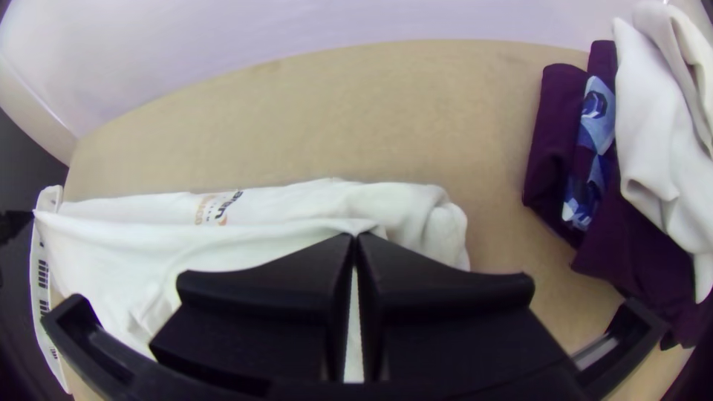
Query: Which of these is closer to the viewer: the surface at (276,116) or the surface at (229,38)?
Result: the surface at (276,116)
Query: What's the camera depth reading for the surface at (223,93)? Report lengths in cm.
Result: about 27.6 cm
Query: At what distance from the camera does the surface at (434,12) appear? Report lengths in cm.
Result: about 34.4 cm
